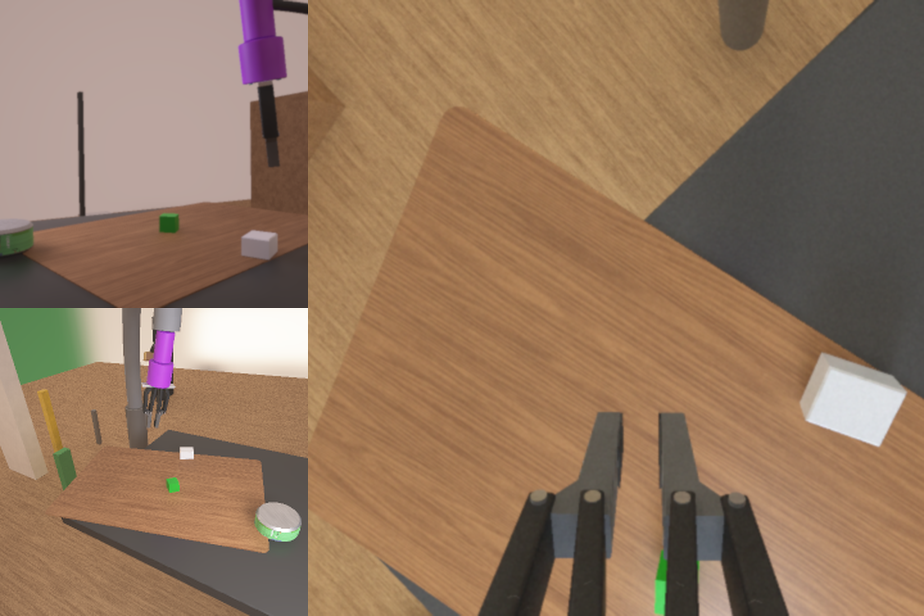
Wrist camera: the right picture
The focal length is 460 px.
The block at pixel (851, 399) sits twenty-three centimetres from the camera.
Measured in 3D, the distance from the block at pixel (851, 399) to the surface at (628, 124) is ninety-four centimetres.
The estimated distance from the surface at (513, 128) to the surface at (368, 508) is ninety-five centimetres.
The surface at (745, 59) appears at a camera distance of ninety-six centimetres.
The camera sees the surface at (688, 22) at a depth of ninety-seven centimetres.
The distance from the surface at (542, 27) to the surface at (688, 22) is thirty-three centimetres.
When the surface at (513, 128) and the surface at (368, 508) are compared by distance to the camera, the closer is the surface at (368, 508).
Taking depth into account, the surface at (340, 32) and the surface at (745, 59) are ninety-nine centimetres apart.
